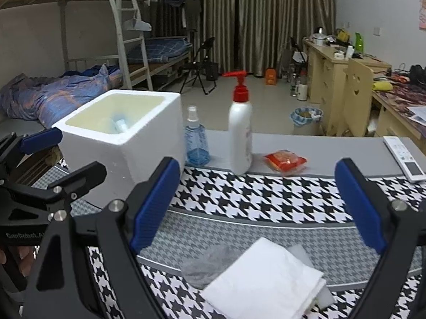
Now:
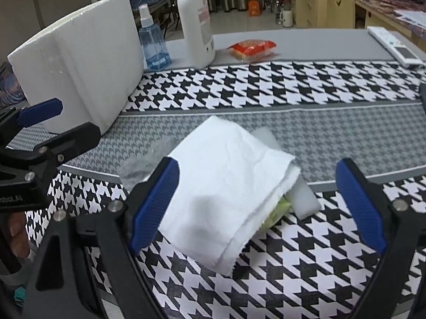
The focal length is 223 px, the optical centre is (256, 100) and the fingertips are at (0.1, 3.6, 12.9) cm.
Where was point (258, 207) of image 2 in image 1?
[300, 306]
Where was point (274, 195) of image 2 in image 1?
[309, 298]
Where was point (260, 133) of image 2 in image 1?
[296, 250]
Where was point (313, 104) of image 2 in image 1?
[334, 223]
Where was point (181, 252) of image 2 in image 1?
out of view
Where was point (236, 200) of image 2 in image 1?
[286, 301]
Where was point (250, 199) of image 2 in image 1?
[295, 301]
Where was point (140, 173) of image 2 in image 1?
[201, 273]
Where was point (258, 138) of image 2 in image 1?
[298, 257]
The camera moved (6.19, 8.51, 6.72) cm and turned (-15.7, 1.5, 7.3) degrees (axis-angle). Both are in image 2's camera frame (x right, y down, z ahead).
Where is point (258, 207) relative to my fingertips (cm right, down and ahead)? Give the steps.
In image 1: (300, 306)
Lens distortion: too large to triangulate
Depth ≈ 13.1 cm
Right of the camera ≈ 0.1 cm
Down from the camera ≈ 6.9 cm
From the fingertips = (right, down, depth) − fingertips = (0.1, 6.9, 13.1) − (0.1, 3.6, 12.9) = (0.0, 3.3, 0.2) cm
Between the fingers? no
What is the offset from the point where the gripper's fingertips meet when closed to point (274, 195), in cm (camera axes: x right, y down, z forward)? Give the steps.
In image 1: (309, 298)
Lens distortion: too large to triangulate
Depth ≈ 14.2 cm
Right of the camera ≈ 1.2 cm
Down from the camera ≈ 6.5 cm
From the fingertips = (right, down, depth) − fingertips = (1.2, 6.5, 14.2) − (0.1, 3.6, 12.9) = (1.1, 2.9, 1.3) cm
Between the fingers? no
